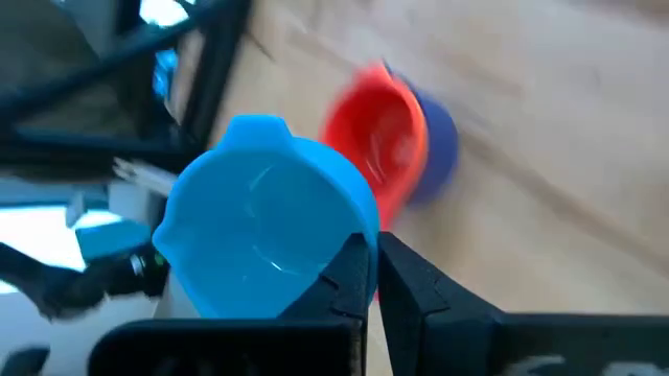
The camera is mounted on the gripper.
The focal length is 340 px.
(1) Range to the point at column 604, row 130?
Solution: The range from the camera to the point at column 604, row 130 is 18 cm.
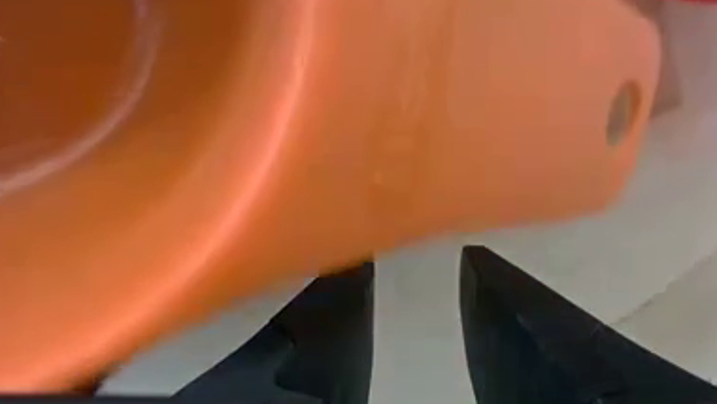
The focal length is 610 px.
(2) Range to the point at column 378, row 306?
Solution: The range from the camera to the point at column 378, row 306 is 14 cm.
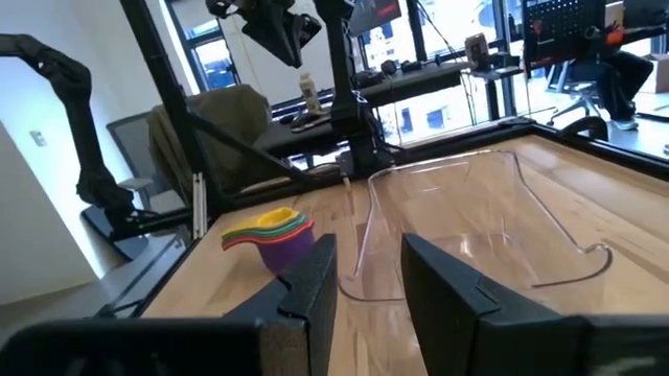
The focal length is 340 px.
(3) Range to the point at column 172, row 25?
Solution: The range from the camera to the point at column 172, row 25 is 338 cm.
